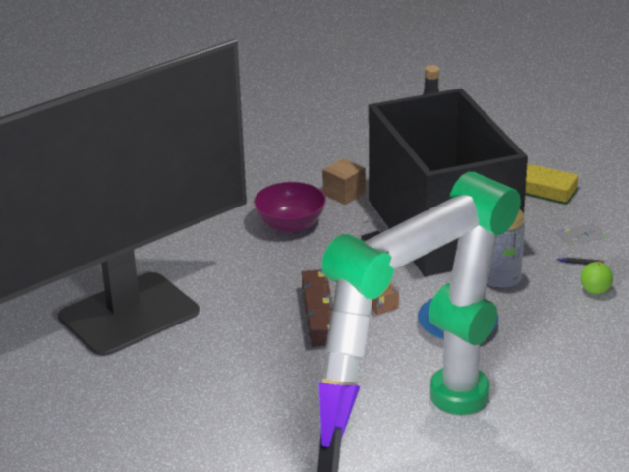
Distance (the monitor at <120, 189>, the sponge at <550, 184>) ... 3.0 ft
more remote of the monitor at <120, 189> and the bowl at <290, 206> ... the bowl
camera proximity point <138, 431> vs point <422, 257> ... point <138, 431>
distant one of point <478, 59>, the box at <316, 305> ... point <478, 59>
distance from camera to the sponge at <550, 184> ... 9.3 ft
distance from camera to point <498, 267> ... 8.4 ft
